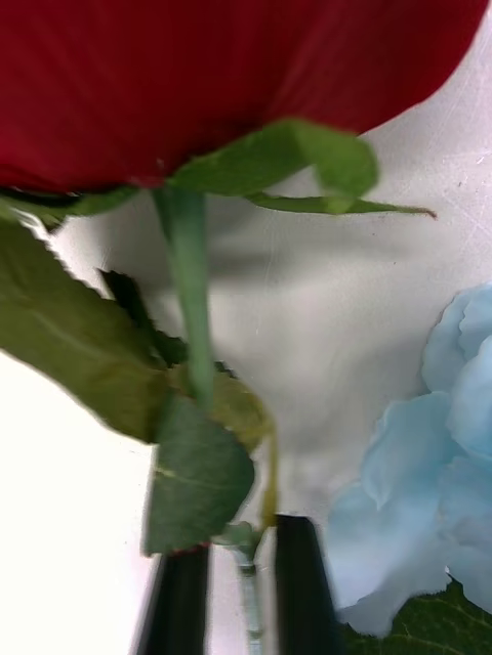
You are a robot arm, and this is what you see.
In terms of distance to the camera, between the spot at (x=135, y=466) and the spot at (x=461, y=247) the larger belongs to the spot at (x=135, y=466).
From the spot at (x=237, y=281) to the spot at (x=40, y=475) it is 3.2 in.
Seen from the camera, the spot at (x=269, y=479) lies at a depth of 4.4 in.
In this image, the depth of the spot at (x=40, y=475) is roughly 4.5 in.
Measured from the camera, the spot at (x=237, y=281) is 3.8 in away.
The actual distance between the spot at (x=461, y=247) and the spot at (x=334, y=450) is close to 2.4 in.
